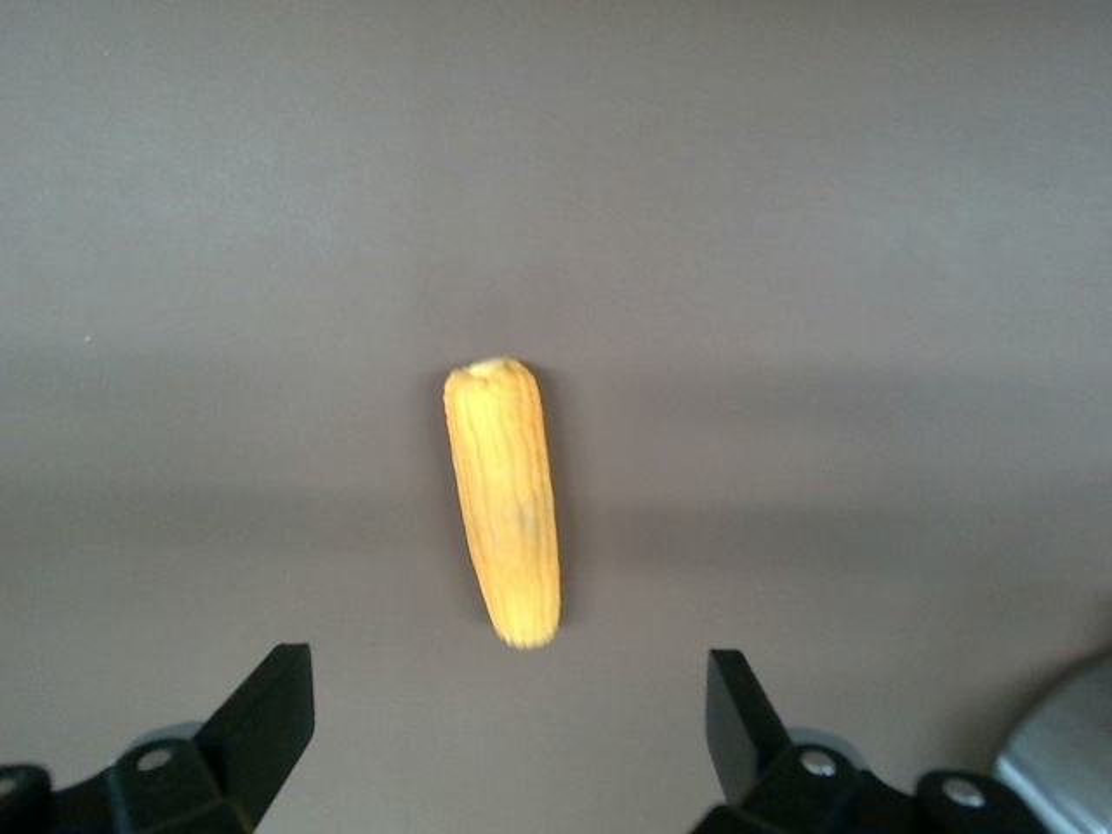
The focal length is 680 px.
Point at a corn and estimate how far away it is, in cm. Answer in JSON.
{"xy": [492, 398], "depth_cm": 33.1}
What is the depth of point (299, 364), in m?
0.369
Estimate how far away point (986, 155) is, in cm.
34.0
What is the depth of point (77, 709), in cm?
41.8
